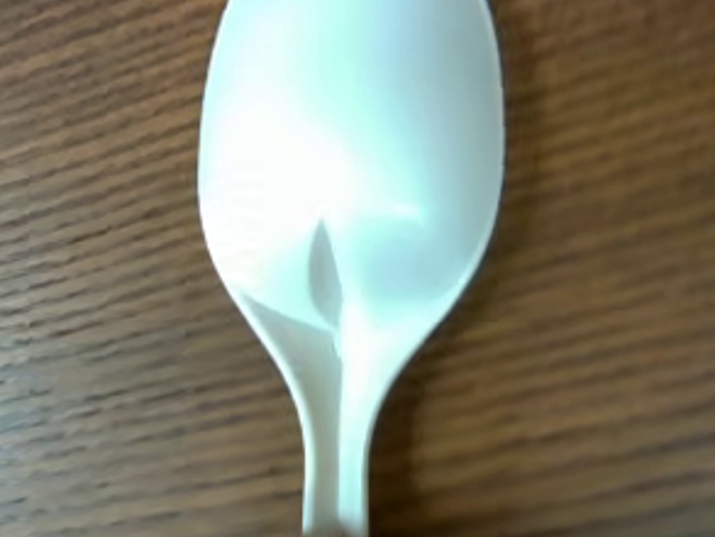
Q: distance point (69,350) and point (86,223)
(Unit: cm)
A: 1.7
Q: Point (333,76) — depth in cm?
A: 9.3
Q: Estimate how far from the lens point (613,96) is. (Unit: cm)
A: 9.6
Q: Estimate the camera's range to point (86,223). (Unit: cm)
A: 10.3
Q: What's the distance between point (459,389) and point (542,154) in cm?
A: 3.0
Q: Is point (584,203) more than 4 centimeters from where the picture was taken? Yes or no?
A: Yes.
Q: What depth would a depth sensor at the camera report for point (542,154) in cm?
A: 9.6
